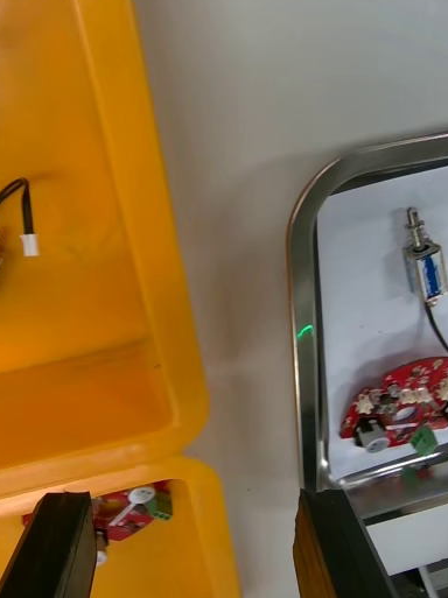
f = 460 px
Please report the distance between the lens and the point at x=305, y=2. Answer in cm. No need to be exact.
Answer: It's roughly 19 centimetres from the lens.
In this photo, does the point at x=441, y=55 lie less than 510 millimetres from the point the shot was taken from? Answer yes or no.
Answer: Yes.
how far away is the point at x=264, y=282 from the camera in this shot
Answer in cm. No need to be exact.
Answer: That's 25 centimetres.
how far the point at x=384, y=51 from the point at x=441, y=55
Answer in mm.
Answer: Close to 29 millimetres.
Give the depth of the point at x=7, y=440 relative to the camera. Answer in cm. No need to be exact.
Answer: Looks like 20 centimetres.
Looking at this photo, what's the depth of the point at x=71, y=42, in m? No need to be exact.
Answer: Maybe 0.18 metres.
